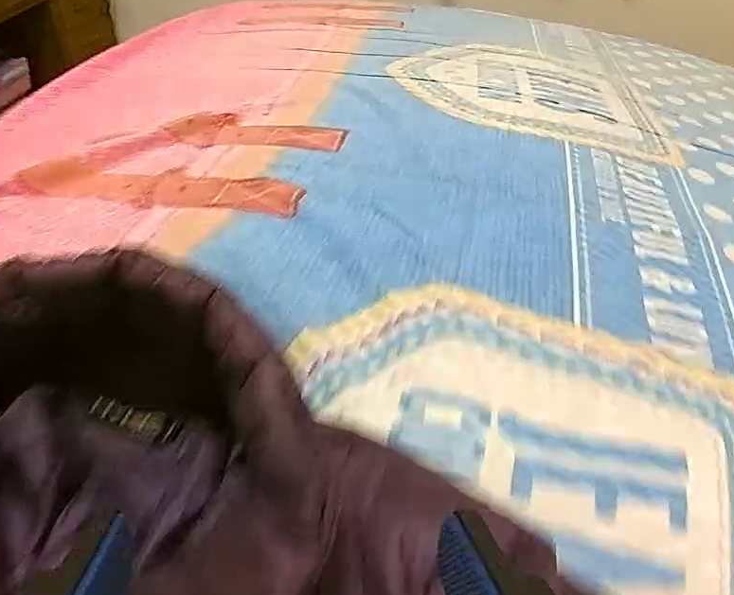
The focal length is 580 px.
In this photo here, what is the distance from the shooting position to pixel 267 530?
170 mm

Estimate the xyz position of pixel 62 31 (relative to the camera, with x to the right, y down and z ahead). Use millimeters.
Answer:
(-981, -940, 1645)

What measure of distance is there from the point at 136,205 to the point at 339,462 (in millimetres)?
311

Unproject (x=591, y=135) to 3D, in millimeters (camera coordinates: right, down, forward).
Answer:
(235, -171, 562)

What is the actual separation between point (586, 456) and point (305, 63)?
1.998 feet

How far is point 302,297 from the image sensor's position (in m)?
0.363

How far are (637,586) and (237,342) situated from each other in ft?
0.671

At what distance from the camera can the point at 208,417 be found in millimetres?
251

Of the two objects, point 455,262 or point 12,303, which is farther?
point 455,262

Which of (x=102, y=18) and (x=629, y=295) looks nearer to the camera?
(x=629, y=295)

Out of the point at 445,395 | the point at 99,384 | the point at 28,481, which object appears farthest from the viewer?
the point at 445,395

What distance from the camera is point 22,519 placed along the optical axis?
0.208 meters

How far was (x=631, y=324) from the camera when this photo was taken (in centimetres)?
34.9

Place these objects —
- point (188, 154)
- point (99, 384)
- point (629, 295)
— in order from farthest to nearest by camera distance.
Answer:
point (188, 154), point (629, 295), point (99, 384)

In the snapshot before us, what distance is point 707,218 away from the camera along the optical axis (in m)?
0.458

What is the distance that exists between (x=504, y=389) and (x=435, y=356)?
43mm

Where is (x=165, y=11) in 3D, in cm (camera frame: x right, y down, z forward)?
(-69.5, -107.6, 188.3)

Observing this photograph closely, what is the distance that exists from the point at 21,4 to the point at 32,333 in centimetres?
178.4

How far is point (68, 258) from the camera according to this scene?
235 millimetres

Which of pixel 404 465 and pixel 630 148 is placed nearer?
pixel 404 465

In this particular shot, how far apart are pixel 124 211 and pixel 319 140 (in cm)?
19.3

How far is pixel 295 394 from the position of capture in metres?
0.190

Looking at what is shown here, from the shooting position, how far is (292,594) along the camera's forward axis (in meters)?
0.160
